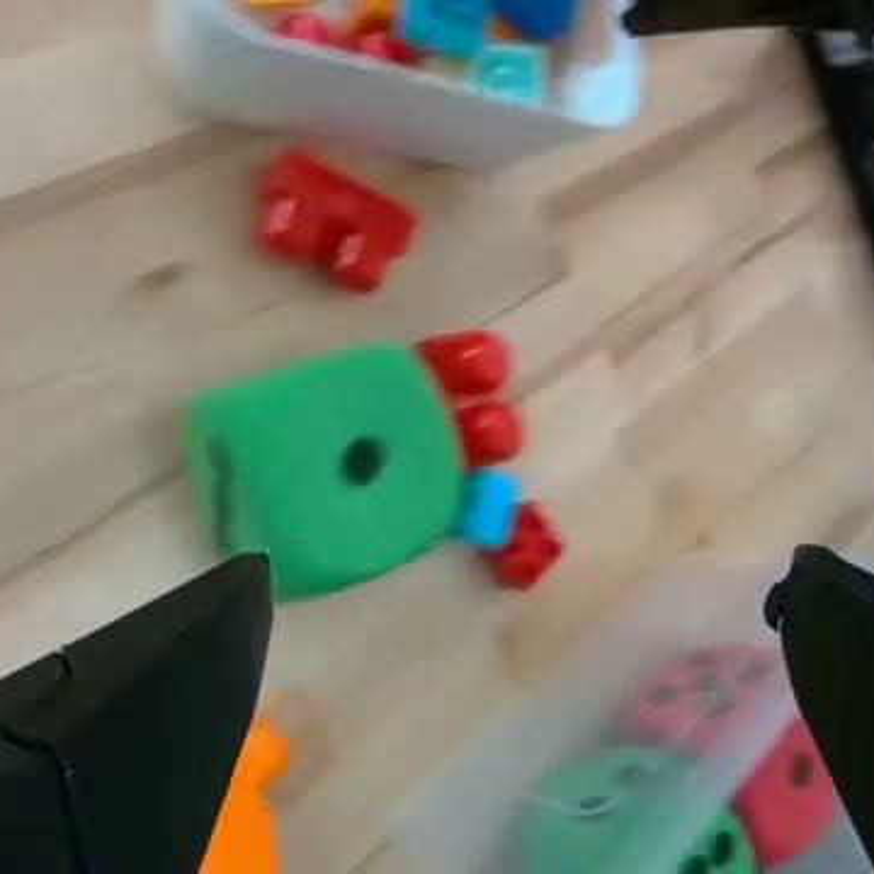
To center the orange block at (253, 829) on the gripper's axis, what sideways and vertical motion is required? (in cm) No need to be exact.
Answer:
left by 8 and down by 18
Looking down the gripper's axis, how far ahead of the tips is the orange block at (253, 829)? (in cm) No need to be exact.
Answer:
13
